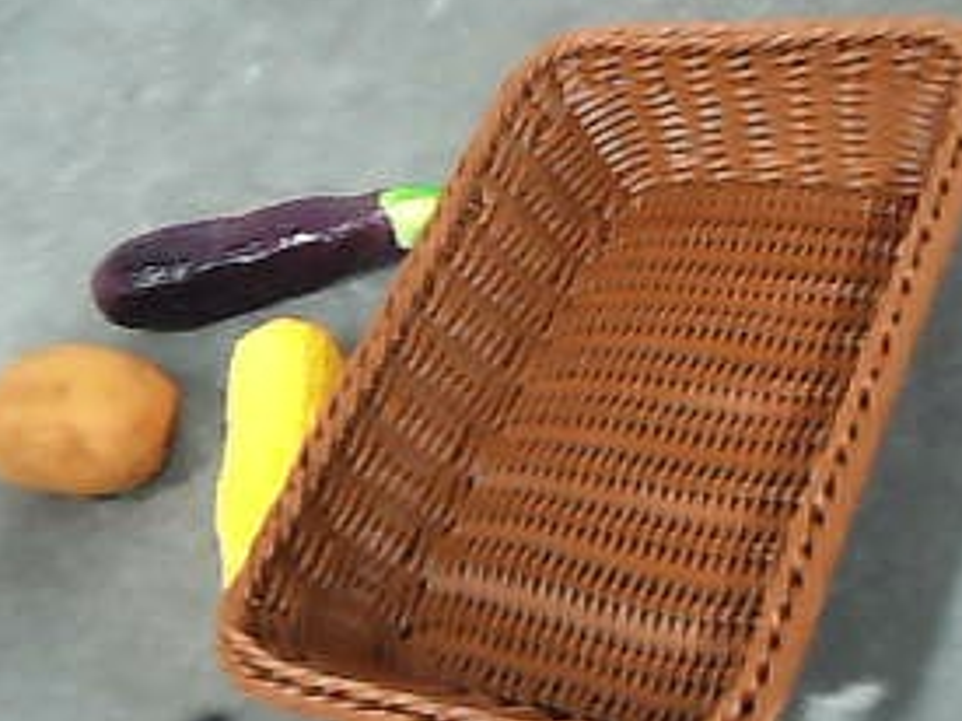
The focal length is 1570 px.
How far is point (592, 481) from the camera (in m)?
0.542
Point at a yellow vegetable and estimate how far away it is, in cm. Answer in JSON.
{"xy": [288, 362], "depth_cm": 58.8}
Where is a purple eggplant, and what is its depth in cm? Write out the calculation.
Location: (187, 274)
Edges: (257, 211), (276, 300)
Span in pixels = sqrt((276 - 257)^2 + (300 - 211)^2) = 91 px
Actual span ≈ 3.8 cm
Depth = focal length * actual span / span in pixels = 1570 * 3.8 / 91 = 65.6 cm
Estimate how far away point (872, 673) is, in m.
0.476
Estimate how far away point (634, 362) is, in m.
0.567
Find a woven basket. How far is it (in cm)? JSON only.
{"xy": [543, 554], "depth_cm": 53.2}
